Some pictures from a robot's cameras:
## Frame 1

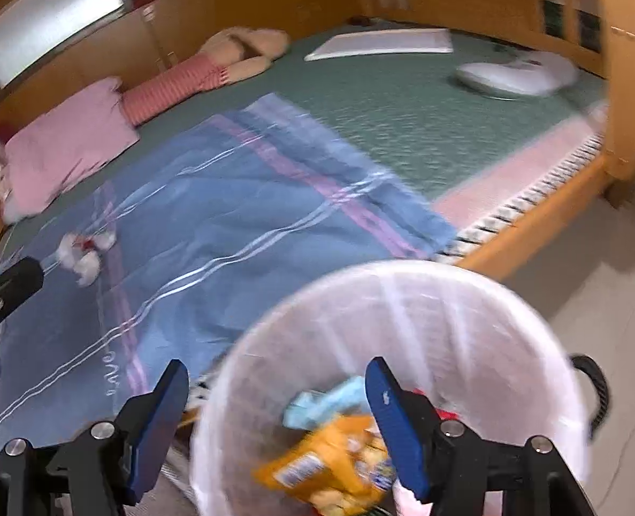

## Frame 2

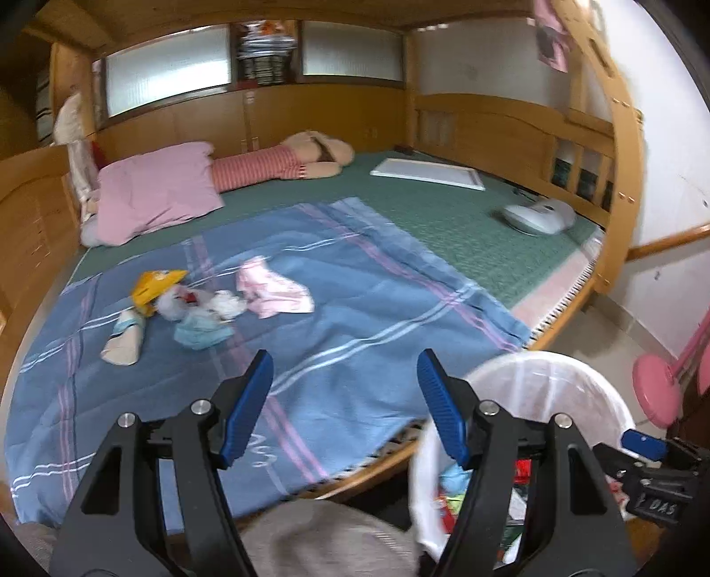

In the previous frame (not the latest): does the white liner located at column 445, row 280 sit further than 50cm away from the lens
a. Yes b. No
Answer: b
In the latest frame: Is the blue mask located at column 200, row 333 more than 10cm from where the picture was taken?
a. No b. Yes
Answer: b
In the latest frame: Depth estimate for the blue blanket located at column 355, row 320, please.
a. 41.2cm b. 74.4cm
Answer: a
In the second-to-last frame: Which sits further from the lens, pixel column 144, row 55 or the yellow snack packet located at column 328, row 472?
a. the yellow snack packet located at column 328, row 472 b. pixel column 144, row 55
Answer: b
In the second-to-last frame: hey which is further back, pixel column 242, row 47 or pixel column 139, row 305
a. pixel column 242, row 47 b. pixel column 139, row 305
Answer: a
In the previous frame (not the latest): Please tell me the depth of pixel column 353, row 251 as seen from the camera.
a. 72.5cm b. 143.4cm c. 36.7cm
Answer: c
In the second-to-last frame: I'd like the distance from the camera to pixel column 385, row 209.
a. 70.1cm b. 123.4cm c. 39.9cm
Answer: c
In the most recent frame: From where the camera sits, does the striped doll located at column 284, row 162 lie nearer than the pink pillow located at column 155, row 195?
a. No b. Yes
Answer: a
